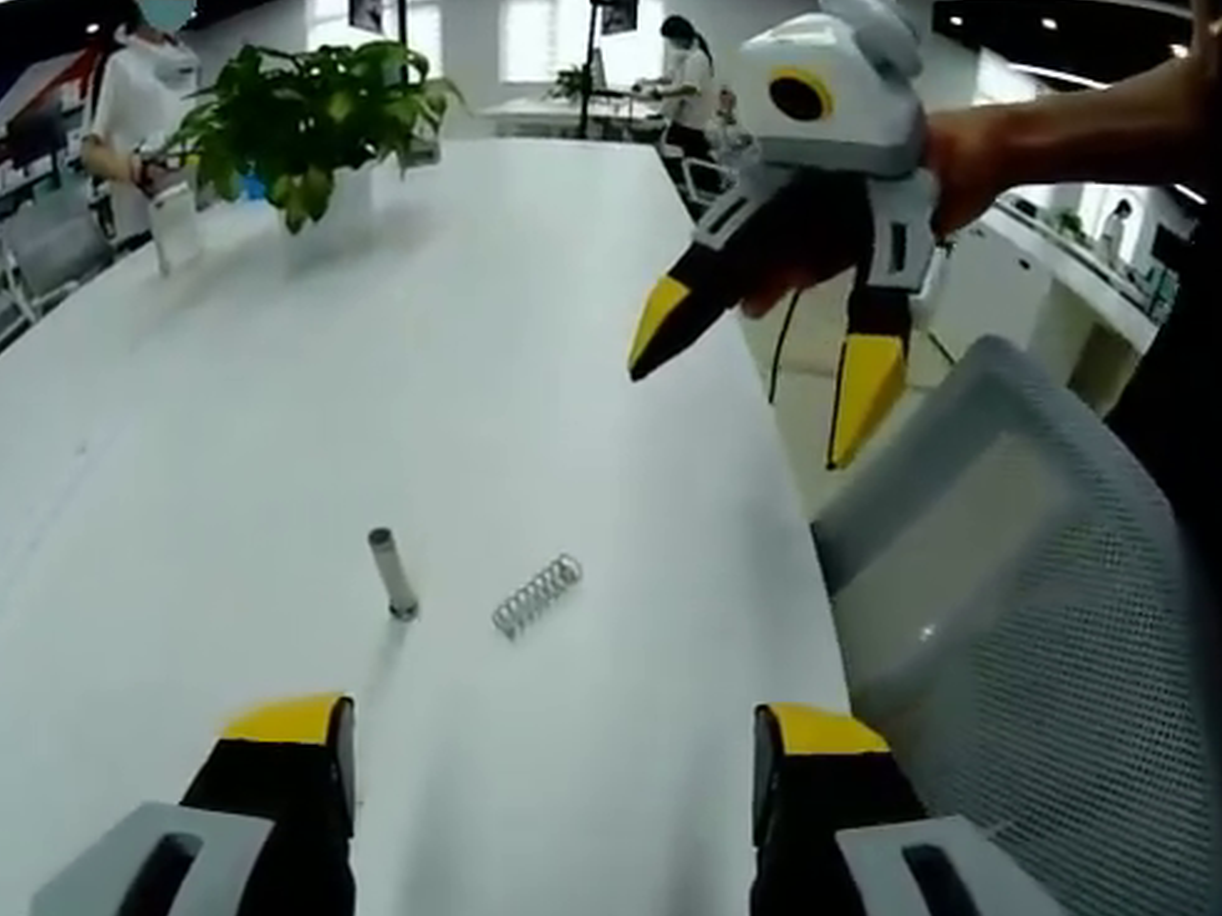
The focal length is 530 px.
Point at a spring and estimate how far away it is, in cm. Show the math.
Position in the image: (563, 573)
Opposite edges: (497, 628), (576, 562)
Apparent size = sqrt((576 - 497)**2 + (628 - 562)**2) = 103 px
Actual size ~ 5.4 cm
Distance from the camera = focal length * actual size / apparent size = 530 * 5.4 / 103 = 27.8 cm
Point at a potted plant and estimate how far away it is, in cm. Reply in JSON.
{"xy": [287, 120], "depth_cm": 45.7}
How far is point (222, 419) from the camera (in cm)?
36.7
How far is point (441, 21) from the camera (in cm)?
373.4
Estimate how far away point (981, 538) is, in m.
0.218
